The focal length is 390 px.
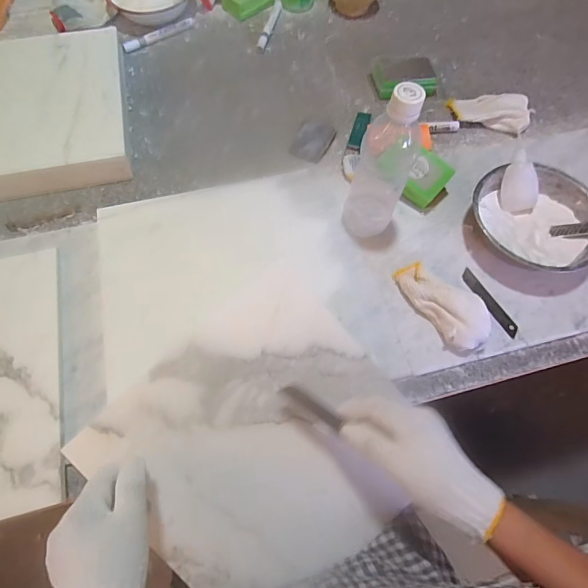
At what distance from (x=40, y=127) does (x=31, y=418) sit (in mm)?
421

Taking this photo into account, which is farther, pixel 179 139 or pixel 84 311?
pixel 179 139

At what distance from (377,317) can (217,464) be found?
0.250 meters

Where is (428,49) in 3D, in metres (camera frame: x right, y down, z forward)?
(0.249, -0.456, 0.725)

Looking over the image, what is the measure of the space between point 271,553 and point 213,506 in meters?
0.082

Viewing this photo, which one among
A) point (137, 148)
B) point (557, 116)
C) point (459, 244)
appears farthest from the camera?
point (557, 116)

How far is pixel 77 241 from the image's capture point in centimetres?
50.4

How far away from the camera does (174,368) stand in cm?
41.2

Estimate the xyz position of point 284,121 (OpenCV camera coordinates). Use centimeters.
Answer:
(-1.5, -27.9, 62.3)

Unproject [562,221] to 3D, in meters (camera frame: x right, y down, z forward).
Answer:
(0.363, -0.098, 0.540)

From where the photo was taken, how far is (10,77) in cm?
55.5

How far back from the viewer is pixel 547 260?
0.498m

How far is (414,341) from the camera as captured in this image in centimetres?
48.2

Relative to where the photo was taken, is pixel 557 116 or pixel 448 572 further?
pixel 557 116

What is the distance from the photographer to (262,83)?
66.1 centimetres

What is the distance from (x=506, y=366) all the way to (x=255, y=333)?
1.000ft

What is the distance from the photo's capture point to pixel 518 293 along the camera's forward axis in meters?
0.511

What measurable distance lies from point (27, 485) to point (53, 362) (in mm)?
124

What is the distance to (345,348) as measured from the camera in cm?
44.1

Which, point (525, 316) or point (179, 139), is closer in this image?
point (525, 316)

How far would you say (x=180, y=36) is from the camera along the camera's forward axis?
71.0cm

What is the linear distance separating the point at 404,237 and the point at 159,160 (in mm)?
384

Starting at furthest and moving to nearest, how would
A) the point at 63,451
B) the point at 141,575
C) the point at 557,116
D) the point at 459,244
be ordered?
the point at 557,116 → the point at 459,244 → the point at 63,451 → the point at 141,575
